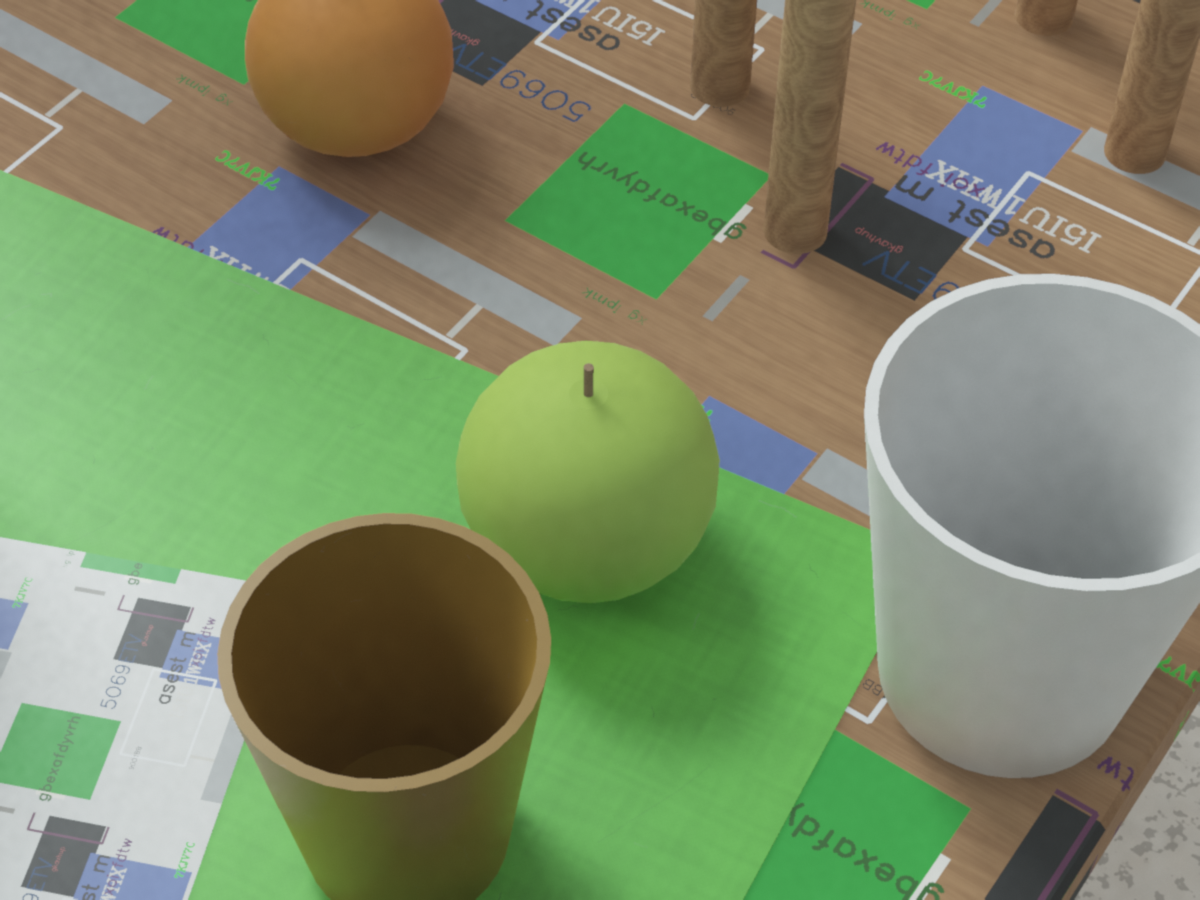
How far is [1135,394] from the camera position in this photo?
0.545 metres

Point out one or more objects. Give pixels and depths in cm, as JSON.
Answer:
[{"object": "cup", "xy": [1041, 482], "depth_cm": 57.6}]

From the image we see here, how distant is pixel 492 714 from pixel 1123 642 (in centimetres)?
14.8

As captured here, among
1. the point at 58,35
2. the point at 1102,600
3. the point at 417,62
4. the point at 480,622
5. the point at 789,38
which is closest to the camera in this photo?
the point at 1102,600

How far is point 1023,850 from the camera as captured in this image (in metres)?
0.553

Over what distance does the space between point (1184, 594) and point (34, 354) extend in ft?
1.099

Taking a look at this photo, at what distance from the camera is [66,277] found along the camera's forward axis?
0.668 metres

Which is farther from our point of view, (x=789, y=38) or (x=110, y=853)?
(x=789, y=38)

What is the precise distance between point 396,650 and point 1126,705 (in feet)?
0.583

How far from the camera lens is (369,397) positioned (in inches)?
25.20

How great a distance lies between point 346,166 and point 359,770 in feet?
0.716

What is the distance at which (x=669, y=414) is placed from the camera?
1.846 ft

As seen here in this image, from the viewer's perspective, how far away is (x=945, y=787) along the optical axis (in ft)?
1.849

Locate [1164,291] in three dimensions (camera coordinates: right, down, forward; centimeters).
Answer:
(16.7, -4.7, 66.9)

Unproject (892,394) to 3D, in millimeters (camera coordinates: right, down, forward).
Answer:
(68, -13, 526)

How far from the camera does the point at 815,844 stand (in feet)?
1.815

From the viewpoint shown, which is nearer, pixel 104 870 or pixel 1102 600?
pixel 1102 600

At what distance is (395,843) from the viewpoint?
492 millimetres
